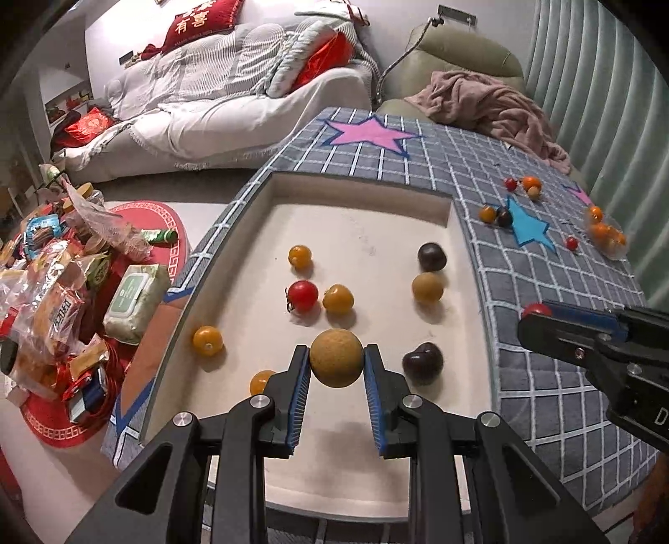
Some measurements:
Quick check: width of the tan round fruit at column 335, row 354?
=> around 24 millimeters
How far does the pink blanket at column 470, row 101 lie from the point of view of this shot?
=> around 689 millimeters
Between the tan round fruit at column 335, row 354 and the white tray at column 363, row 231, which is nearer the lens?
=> the tan round fruit
